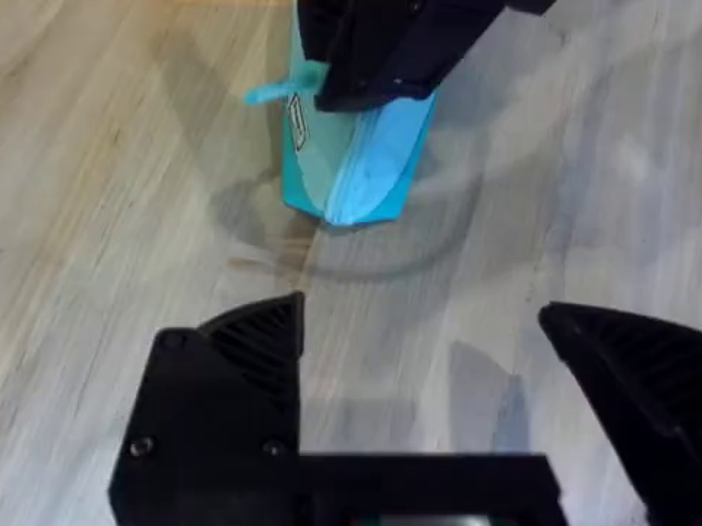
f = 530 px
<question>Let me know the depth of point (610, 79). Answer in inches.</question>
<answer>It's 15.8 in away.</answer>
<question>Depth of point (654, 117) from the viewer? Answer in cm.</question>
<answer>About 39.4 cm.</answer>
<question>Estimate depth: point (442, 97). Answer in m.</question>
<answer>0.379 m or so.</answer>
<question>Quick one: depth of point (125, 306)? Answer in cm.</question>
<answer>I'd say 30.9 cm.</answer>
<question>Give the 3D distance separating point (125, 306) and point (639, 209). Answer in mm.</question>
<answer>It comes to 336 mm.</answer>
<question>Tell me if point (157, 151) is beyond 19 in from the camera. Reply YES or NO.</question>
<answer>NO</answer>
